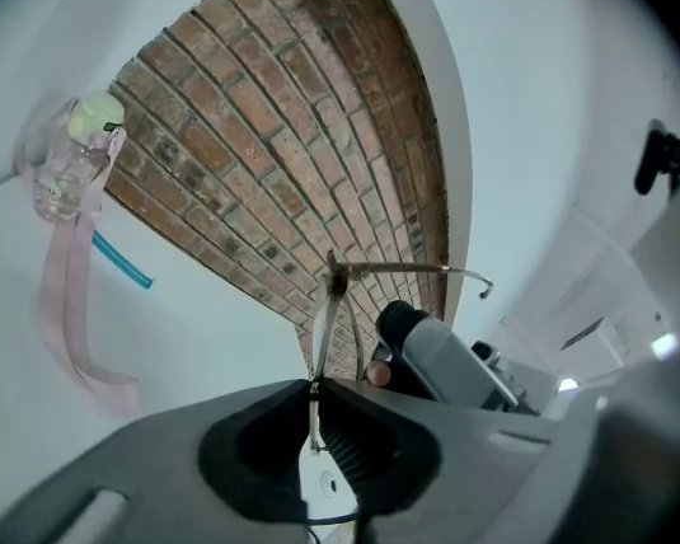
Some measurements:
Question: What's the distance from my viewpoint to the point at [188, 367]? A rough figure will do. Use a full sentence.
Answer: The point at [188, 367] lies at roughly 9 inches from the camera.

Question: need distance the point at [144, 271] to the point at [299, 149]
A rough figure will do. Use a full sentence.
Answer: The straight-line distance between the point at [144, 271] and the point at [299, 149] is 15 inches.

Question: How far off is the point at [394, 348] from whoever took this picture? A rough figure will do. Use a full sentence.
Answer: The point at [394, 348] sits 3 inches from the camera.

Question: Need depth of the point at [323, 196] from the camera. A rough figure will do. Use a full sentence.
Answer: The point at [323, 196] is at a depth of 18 inches.

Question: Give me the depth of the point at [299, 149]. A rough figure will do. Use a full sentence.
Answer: The point at [299, 149] has a depth from the camera of 14 inches.

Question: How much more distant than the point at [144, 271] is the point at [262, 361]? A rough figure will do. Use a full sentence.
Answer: The point at [262, 361] is farther from the camera than the point at [144, 271] by 7 inches.

